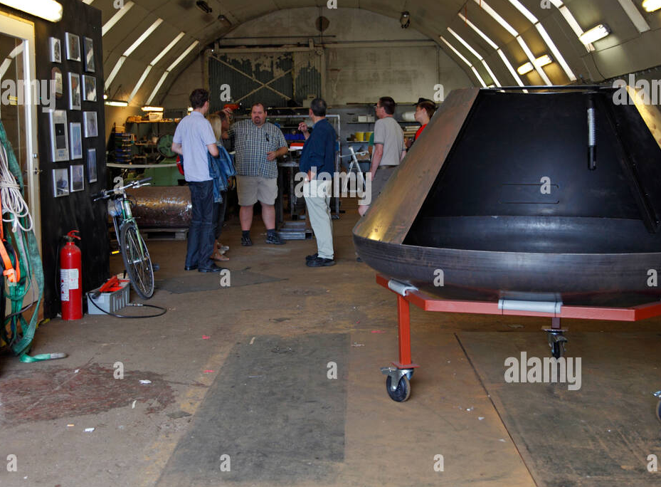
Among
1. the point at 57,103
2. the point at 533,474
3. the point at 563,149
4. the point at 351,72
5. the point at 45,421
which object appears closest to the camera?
the point at 533,474

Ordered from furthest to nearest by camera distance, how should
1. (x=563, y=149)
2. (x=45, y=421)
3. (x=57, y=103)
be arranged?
(x=57, y=103), (x=563, y=149), (x=45, y=421)

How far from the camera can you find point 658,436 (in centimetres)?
347

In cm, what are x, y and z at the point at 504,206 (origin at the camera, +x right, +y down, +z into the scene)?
(113, -24, 482)

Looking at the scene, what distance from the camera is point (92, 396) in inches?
162

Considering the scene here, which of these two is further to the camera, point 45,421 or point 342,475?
point 45,421

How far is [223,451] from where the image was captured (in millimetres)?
3350

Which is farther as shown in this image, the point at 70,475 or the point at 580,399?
the point at 580,399

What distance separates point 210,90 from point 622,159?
57.2ft

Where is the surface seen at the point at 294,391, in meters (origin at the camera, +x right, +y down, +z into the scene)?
(-0.20, 0.82, 4.16)

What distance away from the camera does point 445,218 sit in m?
4.94

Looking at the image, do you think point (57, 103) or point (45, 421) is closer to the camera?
point (45, 421)

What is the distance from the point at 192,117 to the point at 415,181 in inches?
166

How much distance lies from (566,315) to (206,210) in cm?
496

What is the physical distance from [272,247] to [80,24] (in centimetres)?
420

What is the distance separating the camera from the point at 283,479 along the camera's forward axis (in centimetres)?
306

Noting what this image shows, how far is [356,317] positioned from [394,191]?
199cm

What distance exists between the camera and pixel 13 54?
17.1 ft

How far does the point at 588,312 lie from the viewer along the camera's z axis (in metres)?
3.36

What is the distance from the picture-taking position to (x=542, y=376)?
14.4 feet

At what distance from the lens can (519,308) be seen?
3.40 m

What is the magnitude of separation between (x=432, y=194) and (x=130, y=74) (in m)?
13.4

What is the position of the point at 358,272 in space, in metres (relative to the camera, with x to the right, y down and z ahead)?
(0.30, 0.30, 7.84)
